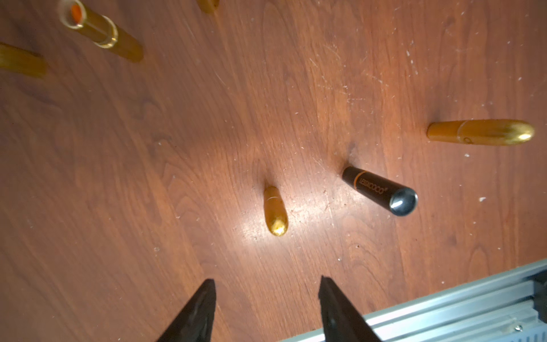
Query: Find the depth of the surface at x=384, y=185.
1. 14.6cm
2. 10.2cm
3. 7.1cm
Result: 1
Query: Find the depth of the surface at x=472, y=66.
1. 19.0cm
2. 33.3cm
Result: 1
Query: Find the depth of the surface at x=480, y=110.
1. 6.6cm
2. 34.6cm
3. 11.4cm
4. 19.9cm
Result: 4
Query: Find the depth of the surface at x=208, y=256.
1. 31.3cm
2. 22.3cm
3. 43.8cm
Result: 2
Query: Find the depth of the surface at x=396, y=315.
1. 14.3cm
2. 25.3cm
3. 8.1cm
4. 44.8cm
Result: 2
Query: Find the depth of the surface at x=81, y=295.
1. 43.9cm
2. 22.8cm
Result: 2
